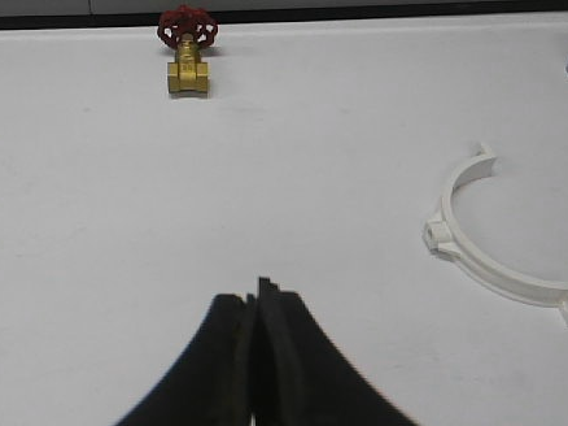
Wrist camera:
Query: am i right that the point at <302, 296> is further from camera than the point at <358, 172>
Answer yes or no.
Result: No
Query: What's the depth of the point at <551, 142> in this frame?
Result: Looking through the camera, the point at <551, 142> is about 0.515 m away.
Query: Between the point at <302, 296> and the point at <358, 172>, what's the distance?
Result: Between the point at <302, 296> and the point at <358, 172>, the distance is 0.123 m.
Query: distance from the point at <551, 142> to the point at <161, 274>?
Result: As the crow flies, the point at <551, 142> to the point at <161, 274> is 0.324 m.
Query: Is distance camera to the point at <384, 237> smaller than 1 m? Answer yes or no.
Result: Yes
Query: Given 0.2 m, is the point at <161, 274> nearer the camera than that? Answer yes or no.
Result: No
